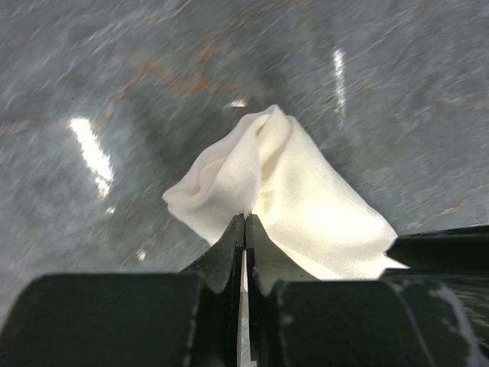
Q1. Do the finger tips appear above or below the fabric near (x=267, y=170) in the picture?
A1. Below.

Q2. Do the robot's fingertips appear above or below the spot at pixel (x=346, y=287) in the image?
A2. Above.

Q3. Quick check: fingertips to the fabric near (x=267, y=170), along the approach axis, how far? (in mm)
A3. Approx. 34 millimeters.

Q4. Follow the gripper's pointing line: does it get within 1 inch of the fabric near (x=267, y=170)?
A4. Yes.

